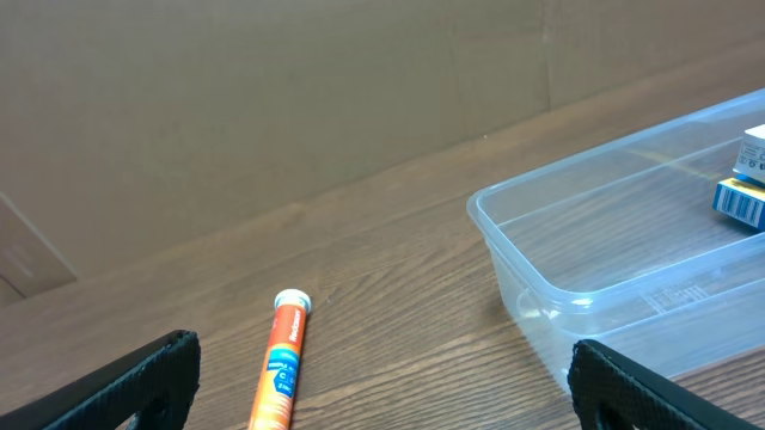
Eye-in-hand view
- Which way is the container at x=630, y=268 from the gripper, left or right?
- Easy: right.
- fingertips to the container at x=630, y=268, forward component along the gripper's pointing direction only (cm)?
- Something like 19.1 cm.
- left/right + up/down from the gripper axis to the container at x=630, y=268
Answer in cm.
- It's 19.9 cm to the right and 10.2 cm down in the gripper's frame.
